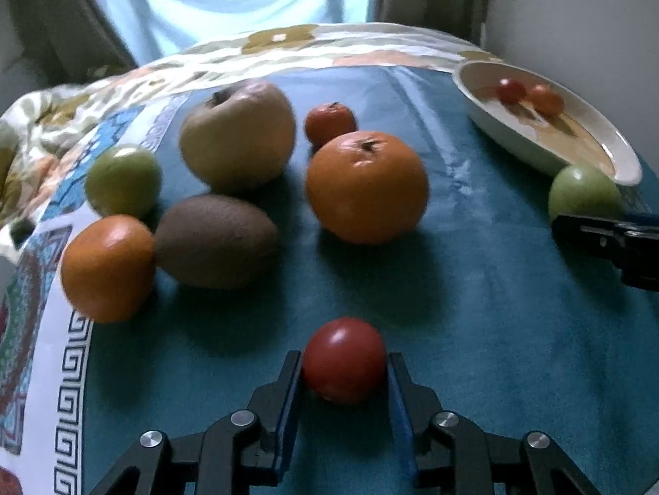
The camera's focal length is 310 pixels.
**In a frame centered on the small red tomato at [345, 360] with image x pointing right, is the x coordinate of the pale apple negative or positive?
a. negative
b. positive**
a

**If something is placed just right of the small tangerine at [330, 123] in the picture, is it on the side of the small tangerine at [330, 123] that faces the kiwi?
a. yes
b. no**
b

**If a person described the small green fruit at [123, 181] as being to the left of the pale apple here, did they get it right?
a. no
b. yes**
b

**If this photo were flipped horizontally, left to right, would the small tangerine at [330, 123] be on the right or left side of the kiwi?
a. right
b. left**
b

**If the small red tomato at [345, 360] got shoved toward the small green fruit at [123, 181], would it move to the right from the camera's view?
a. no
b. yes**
a

